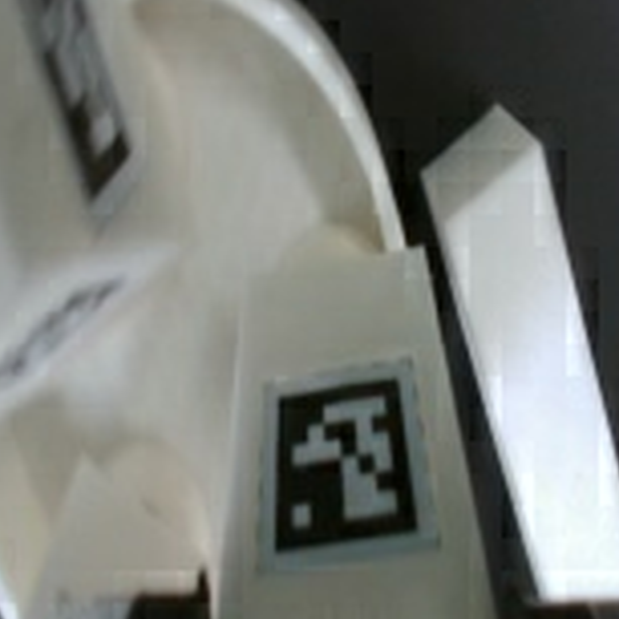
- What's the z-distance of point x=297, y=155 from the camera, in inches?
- ~5.7 inches.
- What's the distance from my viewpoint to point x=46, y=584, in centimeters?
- ~11.8 centimeters.
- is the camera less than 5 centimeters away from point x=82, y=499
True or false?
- False.
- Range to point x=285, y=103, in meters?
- ~0.142 meters.
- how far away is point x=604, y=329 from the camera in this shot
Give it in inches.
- ~6.3 inches.
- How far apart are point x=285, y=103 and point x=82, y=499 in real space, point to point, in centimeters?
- ~6.3 centimeters.
